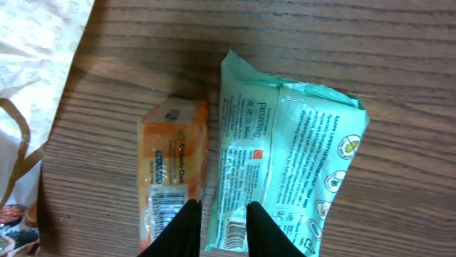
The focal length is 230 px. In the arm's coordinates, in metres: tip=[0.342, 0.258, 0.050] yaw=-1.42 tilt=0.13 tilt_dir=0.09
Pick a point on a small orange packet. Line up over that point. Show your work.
Small orange packet: pixel (173, 130)
Spot straight below the gripper: (225, 174)
Gap right in the image ≈ -0.020 m
Gap up in the image ≈ 0.033 m
Image right, in the arm's axes = (cos(yaw), sin(yaw)) = (cos(-1.42), sin(-1.42)) = (0.150, -0.989)
Image up, in the arm's axes = (-sin(yaw), cos(yaw)) = (0.989, 0.150)
Move = gap right * image right + gap up * image up = -0.020 * (0.150, -0.989) + 0.033 * (0.989, 0.150) = (0.030, 0.025) m
Target = tip + move = (0.342, 0.258) + (0.030, 0.025) = (0.372, 0.283) m
Length of the move = sqrt(0.030^2 + 0.025^2) = 0.039 m
Lined up to begin with (within 0.02 m)? 0.039 >= 0.02, so no
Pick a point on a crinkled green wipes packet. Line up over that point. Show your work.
Crinkled green wipes packet: pixel (293, 124)
Spot straight below the gripper: (225, 174)
Gap right in the image ≈ 0.032 m
Gap up in the image ≈ 0.031 m
Image right, in the arm's axes = (cos(yaw), sin(yaw)) = (cos(-1.42), sin(-1.42)) = (0.150, -0.989)
Image up, in the arm's axes = (-sin(yaw), cos(yaw)) = (0.989, 0.150)
Move = gap right * image right + gap up * image up = 0.032 * (0.150, -0.989) + 0.031 * (0.989, 0.150) = (0.035, -0.027) m
Target = tip + move = (0.342, 0.258) + (0.035, -0.027) = (0.377, 0.231) m
Length of the move = sqrt(0.035^2 + (-0.027)^2) = 0.044 m
Lined up to begin with (within 0.02 m)? 0.044 >= 0.02, so no
